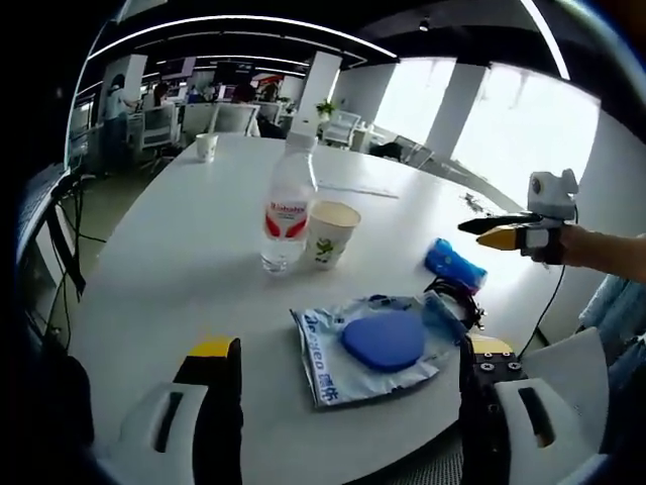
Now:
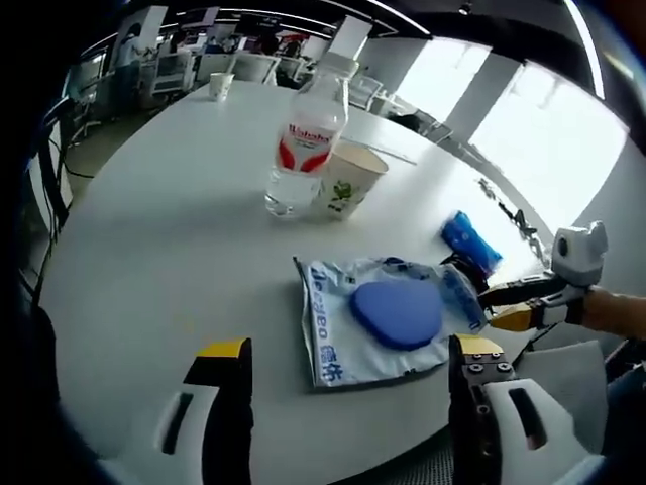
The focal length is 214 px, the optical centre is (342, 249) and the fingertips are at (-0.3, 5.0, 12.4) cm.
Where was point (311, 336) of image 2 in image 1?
[310, 368]
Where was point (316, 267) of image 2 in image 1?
[308, 314]
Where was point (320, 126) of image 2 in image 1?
[295, 200]
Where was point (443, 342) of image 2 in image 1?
[428, 360]
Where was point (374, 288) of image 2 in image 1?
[361, 324]
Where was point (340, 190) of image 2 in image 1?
[322, 245]
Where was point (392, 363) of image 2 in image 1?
[381, 383]
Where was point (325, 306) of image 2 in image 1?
[319, 344]
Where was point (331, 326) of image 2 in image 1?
[326, 359]
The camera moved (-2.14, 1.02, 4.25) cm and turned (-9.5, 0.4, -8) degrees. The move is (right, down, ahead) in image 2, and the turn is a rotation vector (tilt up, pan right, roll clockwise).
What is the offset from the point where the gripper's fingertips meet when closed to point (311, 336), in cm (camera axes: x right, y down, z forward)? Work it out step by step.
In image 1: (310, 368)
Lens distortion: too large to triangulate
Depth by eye ≈ 14.7 cm
Right of the camera ≈ -2.3 cm
Down from the camera ≈ 6.4 cm
Offset = (right, down, depth) − fingertips = (-2.3, 6.4, 14.7) − (-0.3, 5.0, 12.4) = (-2.0, 1.4, 2.3) cm
Would closing now pinch that exact spot? no
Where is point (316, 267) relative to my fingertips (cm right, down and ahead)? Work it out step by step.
In image 1: (308, 314)
Lens distortion: too large to triangulate
Depth by eye ≈ 17.9 cm
Right of the camera = (x − centre x) × depth / focal length = (316 − 342) × 17.9 / 214 = -2.2 cm
Down from the camera = (y − centre y) × depth / focal length = (267 − 249) × 17.9 / 214 = 1.5 cm
Offset = (right, down, depth) − fingertips = (-2.2, 1.5, 17.9) − (-0.3, 5.0, 12.4) = (-1.9, -3.5, 5.5) cm
Would closing now pinch that exact spot? no
